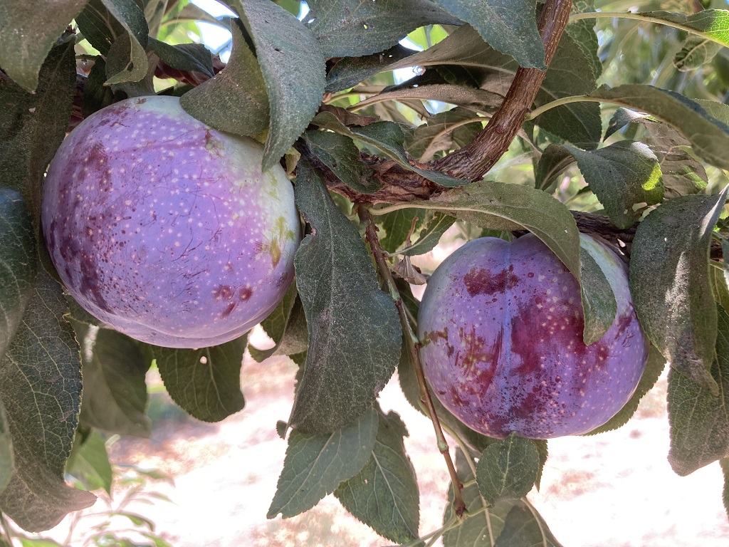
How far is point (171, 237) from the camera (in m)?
0.140
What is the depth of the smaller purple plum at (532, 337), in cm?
17.0
